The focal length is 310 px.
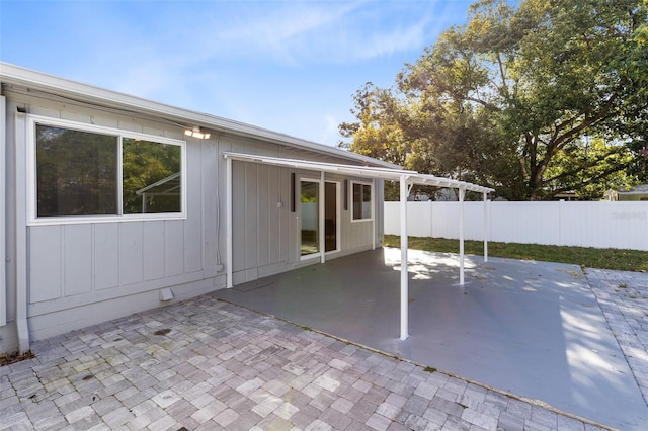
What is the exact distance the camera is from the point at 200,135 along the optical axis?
4566mm

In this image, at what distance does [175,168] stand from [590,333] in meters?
5.63

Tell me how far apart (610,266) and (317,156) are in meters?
7.03

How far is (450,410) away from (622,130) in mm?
11163

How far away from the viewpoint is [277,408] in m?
2.18

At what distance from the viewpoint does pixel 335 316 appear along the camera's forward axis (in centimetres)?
402

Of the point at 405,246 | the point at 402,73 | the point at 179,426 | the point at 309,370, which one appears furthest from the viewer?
the point at 402,73

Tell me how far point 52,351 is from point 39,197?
1.59 m

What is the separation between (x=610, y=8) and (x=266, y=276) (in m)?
10.4

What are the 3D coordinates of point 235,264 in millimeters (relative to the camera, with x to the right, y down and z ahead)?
(-1555, 862, 5367)

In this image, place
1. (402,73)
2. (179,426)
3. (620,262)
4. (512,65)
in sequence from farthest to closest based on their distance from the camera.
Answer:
1. (402,73)
2. (512,65)
3. (620,262)
4. (179,426)

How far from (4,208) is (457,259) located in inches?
325

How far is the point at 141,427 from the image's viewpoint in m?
2.00

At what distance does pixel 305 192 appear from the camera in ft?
22.9

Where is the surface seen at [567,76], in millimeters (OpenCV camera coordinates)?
(6218, -3555, 7809)

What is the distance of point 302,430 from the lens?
196cm

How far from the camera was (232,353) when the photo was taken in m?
3.00

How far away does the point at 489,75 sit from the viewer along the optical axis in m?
11.0

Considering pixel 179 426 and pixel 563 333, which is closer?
pixel 179 426

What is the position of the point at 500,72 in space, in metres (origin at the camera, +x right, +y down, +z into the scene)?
(6.32, -5.13, 10.95)

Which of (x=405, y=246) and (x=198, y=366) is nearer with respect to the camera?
(x=198, y=366)

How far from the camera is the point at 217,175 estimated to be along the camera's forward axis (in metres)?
4.98

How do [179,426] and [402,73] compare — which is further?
[402,73]
